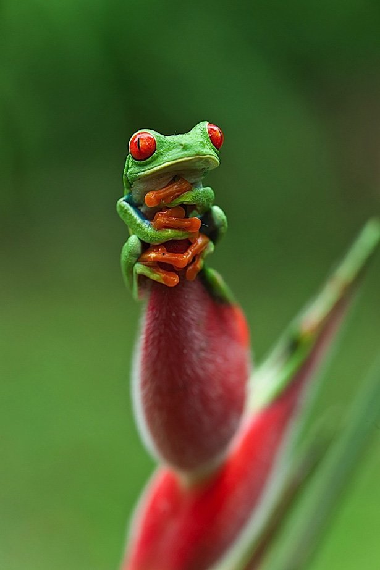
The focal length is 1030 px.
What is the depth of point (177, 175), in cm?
19.8
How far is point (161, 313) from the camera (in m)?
0.221
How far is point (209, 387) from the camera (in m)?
0.233
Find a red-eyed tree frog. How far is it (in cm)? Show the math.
Location: (171, 207)
Edges: (167, 285), (175, 134)
Apparent size = √((175 − 167)² + (285 − 134)²) = 151 px
Real size ≈ 2.9 cm
Distance from the camera = focal length × real size / apparent size = 1030 × 2.9 / 151 = 19.8 cm
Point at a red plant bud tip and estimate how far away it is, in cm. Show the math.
Location: (191, 375)
Edges: (189, 471), (196, 278)
Apparent size = √((196 − 189)² + (471 − 278)²) = 193 px
Real size ≈ 4.3 cm
Distance from the camera = focal length × real size / apparent size = 1030 × 4.3 / 193 = 22.9 cm
